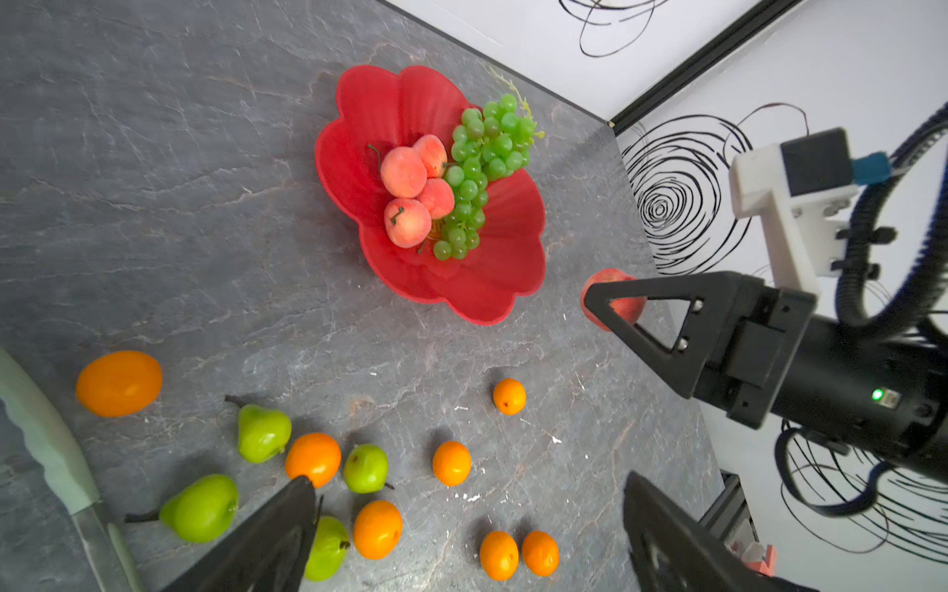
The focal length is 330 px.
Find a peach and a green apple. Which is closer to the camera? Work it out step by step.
Peach: pixel (403, 167), depth ≈ 29.0 cm
Green apple: pixel (367, 463), depth ≈ 23.2 cm
Compare the depths: 23.2 < 29.0
Closer: green apple
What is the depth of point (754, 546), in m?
0.57
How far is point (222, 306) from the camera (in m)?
0.23
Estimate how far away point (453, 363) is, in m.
0.33
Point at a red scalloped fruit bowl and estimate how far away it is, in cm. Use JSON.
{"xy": [393, 107], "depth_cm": 32.9}
